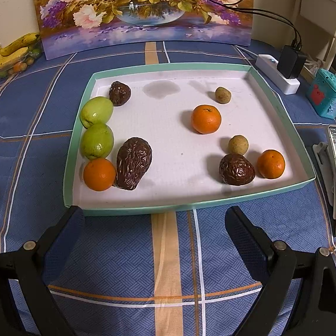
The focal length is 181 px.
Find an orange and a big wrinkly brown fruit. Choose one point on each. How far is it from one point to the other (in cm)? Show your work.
Orange: at (99, 174), depth ≈ 17.4 cm
Big wrinkly brown fruit: at (133, 167), depth ≈ 18.0 cm
Gap across the image ≈ 3.5 cm
Depth gap = 18.0 - 17.4 = 0.6 cm
Total distance = √(gap across the image² + depth gap²) = √(3.5² + 0.6²) = 3.6 cm
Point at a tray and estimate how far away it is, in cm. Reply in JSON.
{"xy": [183, 208], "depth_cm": 16.3}
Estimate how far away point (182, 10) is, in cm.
33.1
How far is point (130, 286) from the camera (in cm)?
13.8
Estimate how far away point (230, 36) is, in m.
0.374
